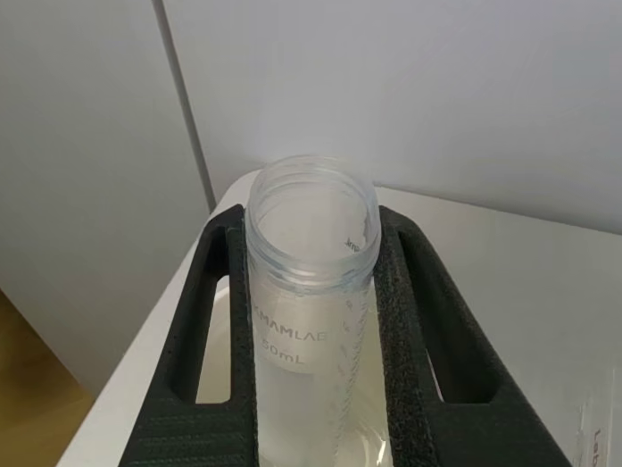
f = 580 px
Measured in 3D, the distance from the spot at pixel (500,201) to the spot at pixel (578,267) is 54 millimeters.
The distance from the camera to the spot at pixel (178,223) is 461 millimeters.
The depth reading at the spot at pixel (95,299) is 663 millimeters.
